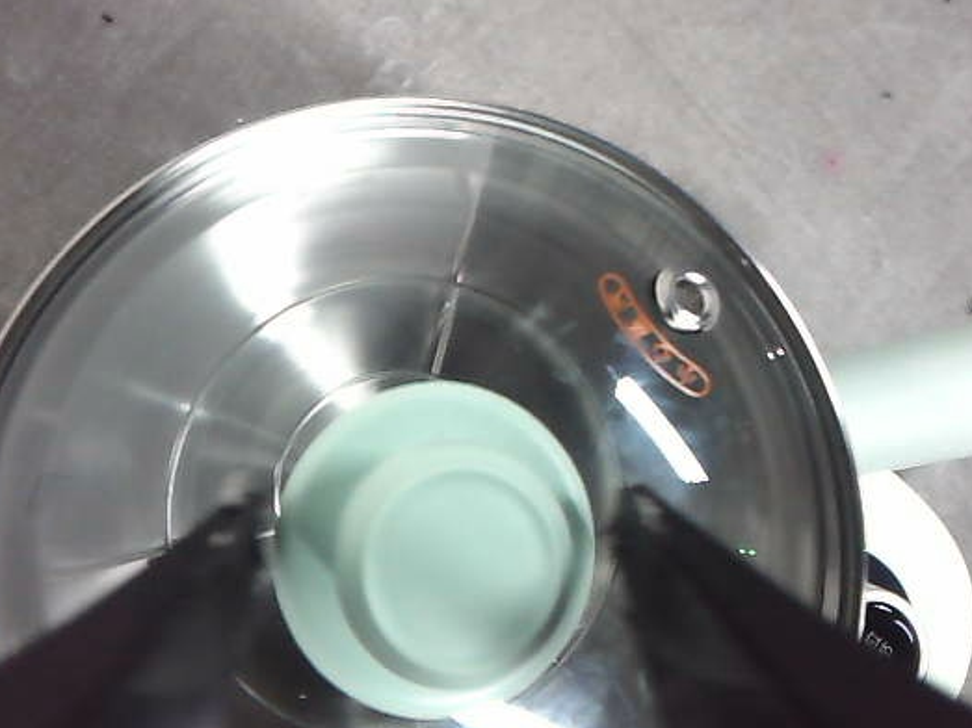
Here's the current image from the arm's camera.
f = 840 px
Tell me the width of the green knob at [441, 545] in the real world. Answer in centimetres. 4.7
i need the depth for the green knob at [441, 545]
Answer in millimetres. 105
